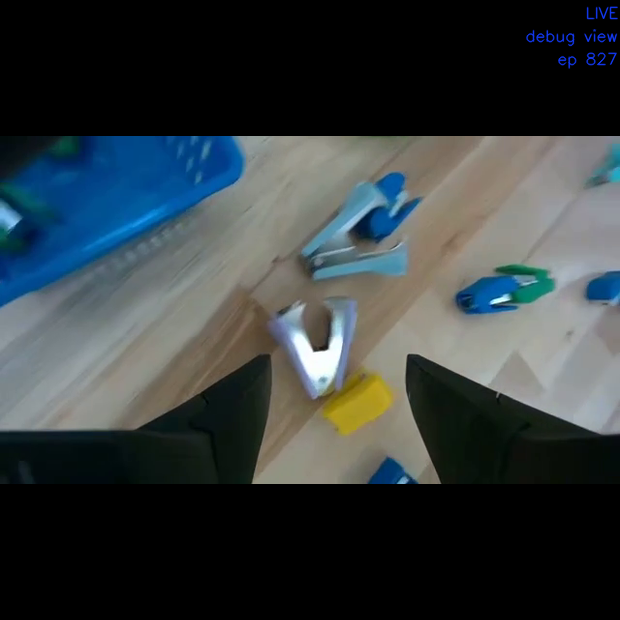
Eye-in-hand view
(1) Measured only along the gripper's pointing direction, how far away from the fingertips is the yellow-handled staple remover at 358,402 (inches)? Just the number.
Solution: 1.8
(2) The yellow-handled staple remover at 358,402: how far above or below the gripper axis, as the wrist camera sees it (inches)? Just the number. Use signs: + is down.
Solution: 1.9
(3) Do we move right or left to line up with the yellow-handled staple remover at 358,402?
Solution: right
